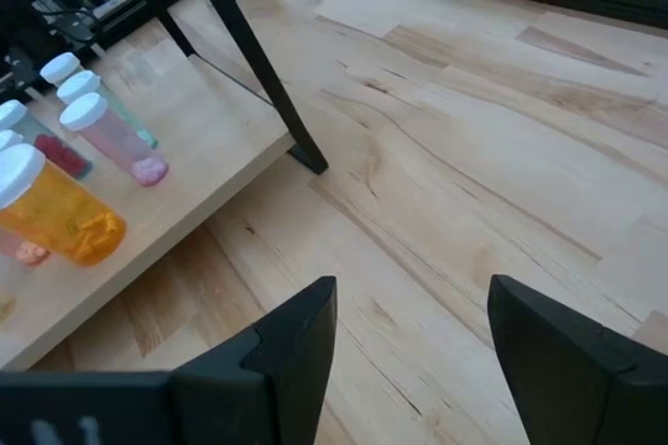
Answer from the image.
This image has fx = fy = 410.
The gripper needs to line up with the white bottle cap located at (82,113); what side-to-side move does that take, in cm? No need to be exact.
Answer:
Left by 18 centimetres
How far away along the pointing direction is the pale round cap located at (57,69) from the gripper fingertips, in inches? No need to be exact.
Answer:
8 inches
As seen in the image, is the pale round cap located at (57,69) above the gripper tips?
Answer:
Yes
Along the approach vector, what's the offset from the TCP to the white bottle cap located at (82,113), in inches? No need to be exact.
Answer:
6 inches
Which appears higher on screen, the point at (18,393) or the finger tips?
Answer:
The finger tips
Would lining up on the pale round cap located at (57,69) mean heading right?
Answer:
No
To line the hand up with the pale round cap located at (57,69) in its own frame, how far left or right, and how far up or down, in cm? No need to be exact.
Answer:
Left by 24 centimetres; up by 6 centimetres
